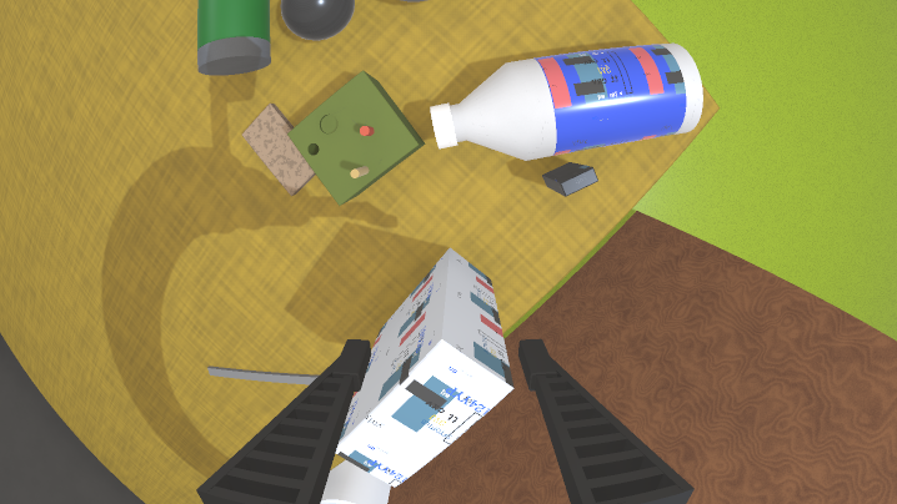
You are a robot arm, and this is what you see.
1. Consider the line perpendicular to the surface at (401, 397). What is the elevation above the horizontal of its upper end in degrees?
90°.
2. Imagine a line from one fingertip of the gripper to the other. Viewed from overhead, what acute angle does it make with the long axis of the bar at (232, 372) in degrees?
4°.
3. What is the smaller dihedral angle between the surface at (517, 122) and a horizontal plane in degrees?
34°.
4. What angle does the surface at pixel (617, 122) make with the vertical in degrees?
56°.
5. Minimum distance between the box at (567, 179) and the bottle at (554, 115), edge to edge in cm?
1.0 centimeters.
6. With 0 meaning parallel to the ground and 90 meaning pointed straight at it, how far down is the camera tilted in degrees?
74°.
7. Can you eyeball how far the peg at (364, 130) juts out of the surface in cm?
1.5 centimeters.
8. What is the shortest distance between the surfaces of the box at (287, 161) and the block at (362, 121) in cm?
0.6 centimeters.
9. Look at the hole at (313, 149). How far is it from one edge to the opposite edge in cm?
0.8 centimeters.
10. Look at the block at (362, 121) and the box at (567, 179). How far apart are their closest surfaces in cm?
9.4 centimeters.
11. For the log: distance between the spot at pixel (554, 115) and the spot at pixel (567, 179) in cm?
4.3 centimeters.
